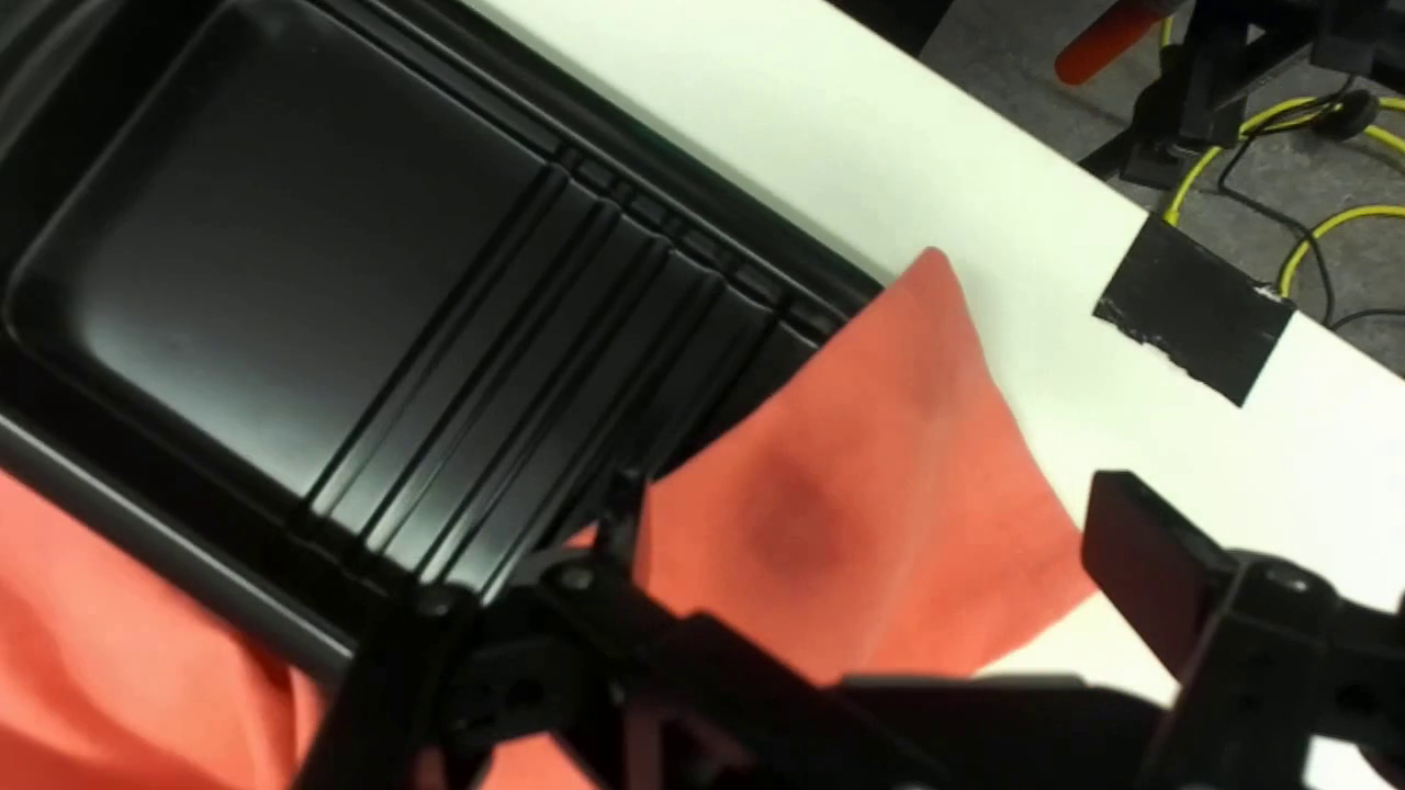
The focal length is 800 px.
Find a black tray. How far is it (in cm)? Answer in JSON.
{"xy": [397, 300], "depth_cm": 22.1}
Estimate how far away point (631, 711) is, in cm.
9.6
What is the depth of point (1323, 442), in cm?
22.8
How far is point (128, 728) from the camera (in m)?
0.200
